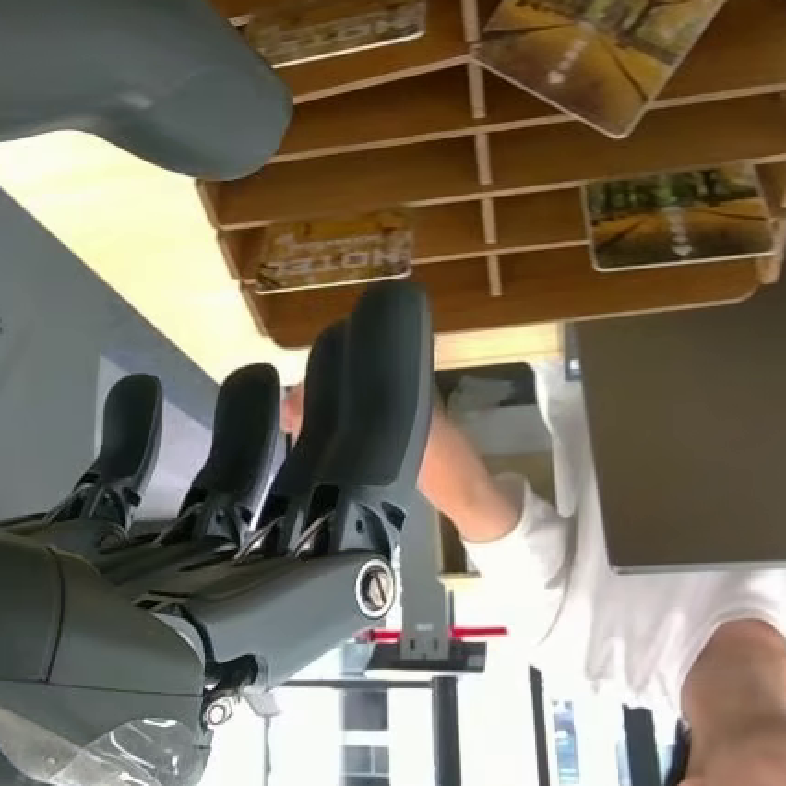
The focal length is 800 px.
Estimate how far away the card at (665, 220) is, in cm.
24.1
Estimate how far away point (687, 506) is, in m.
0.37
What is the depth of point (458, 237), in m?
0.30
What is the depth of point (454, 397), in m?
3.19
